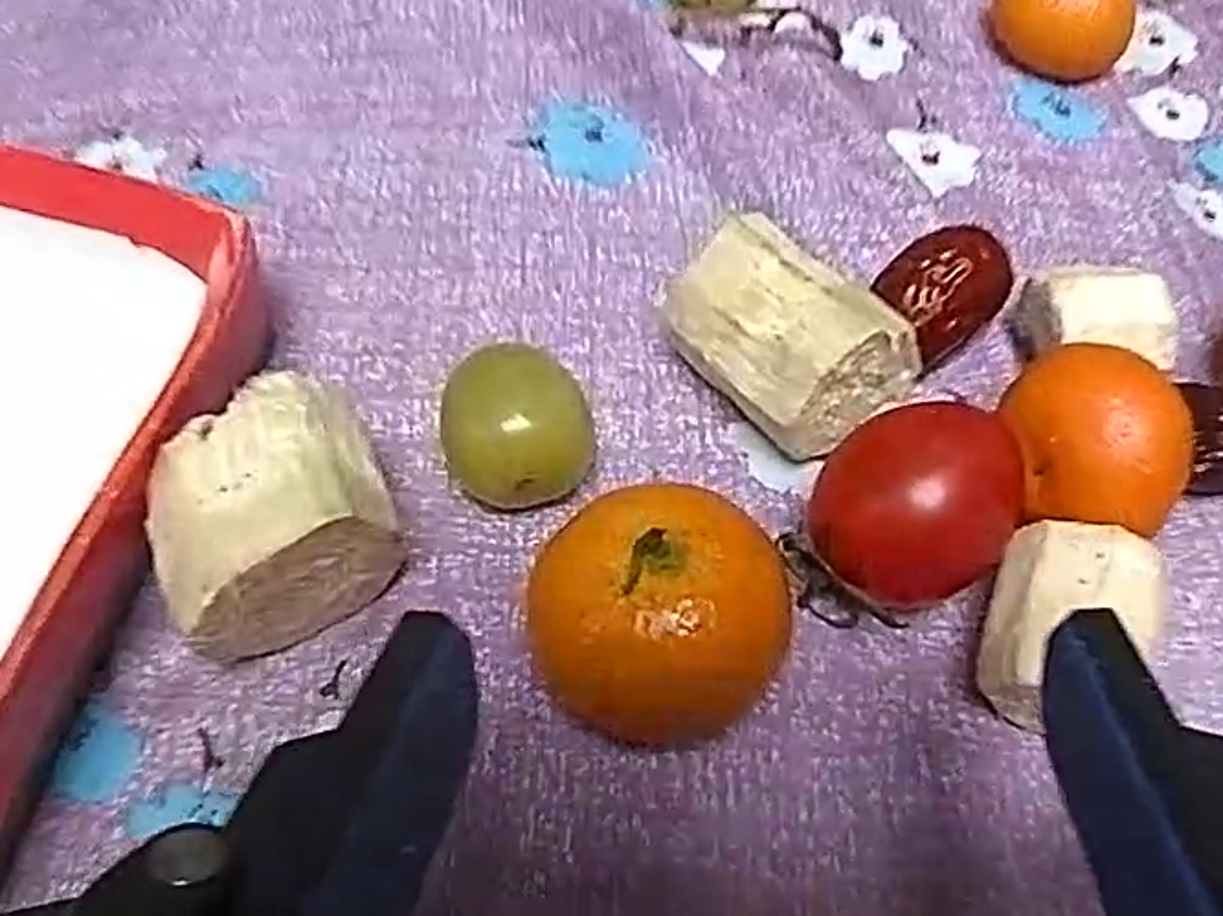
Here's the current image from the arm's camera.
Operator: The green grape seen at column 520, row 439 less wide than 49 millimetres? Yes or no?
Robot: Yes.
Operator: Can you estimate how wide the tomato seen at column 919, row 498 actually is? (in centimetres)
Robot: About 3.2 centimetres.
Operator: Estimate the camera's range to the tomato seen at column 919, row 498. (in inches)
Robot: About 6.1 inches.
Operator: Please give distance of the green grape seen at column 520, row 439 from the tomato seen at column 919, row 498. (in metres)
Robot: About 0.059 metres.
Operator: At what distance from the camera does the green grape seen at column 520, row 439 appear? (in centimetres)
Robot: About 16.6 centimetres.
